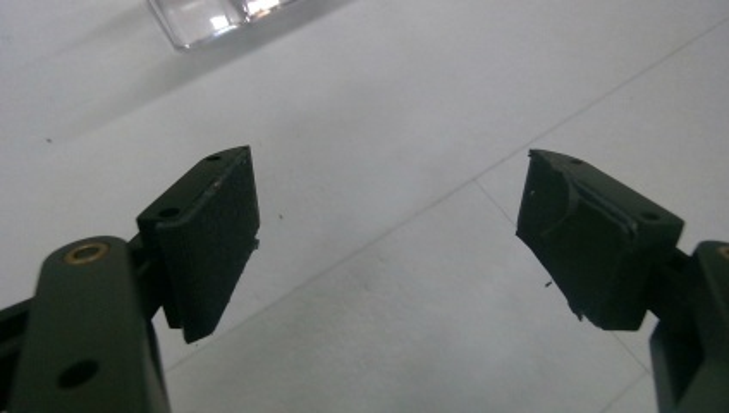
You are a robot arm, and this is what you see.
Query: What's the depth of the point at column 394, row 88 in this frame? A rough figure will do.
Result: 189 mm
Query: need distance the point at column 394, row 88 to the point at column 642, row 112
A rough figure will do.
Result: 122 mm
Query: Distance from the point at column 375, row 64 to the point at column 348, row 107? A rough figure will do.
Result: 32 mm
